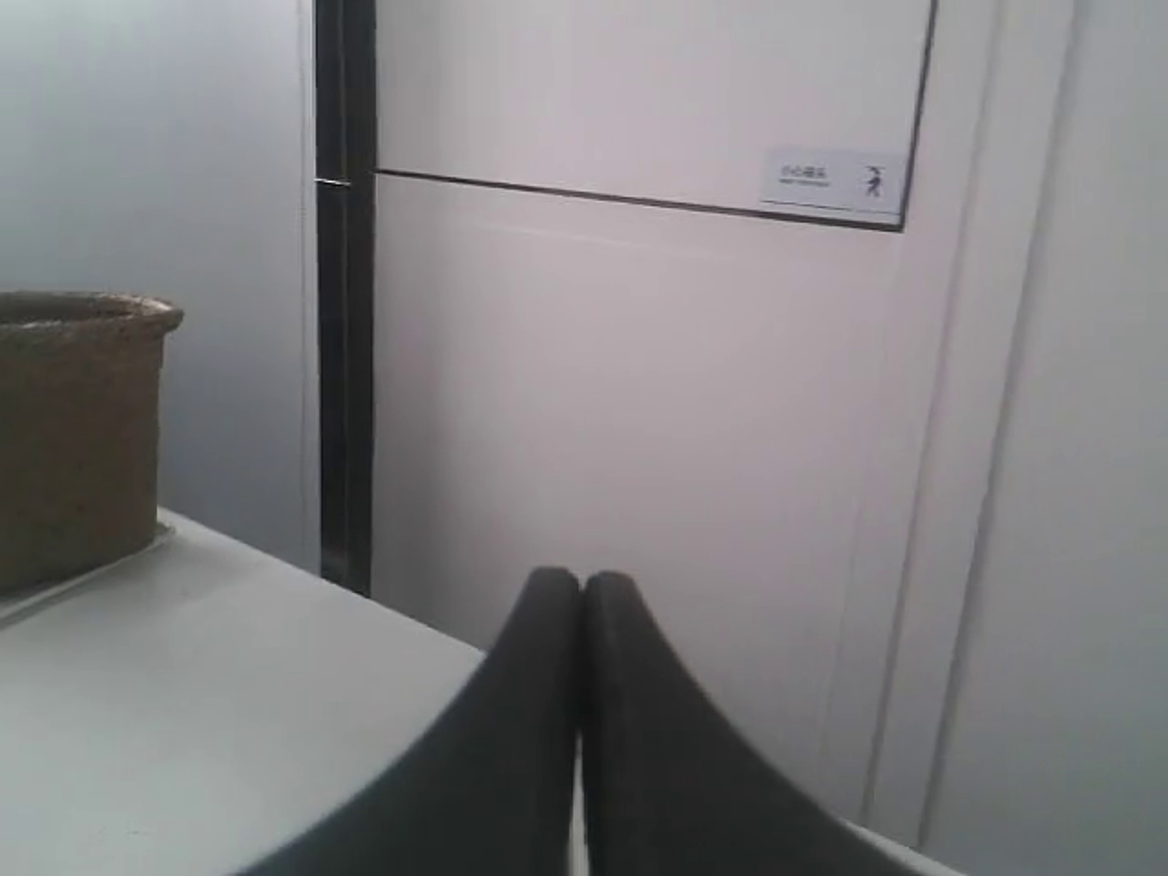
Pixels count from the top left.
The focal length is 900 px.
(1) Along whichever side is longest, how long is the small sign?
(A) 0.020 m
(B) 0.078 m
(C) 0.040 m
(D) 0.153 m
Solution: D
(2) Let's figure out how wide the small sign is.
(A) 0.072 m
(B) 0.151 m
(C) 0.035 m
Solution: A
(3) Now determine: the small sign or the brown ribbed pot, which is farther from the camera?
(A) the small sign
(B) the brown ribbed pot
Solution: A
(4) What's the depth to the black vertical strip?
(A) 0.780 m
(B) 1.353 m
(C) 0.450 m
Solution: B
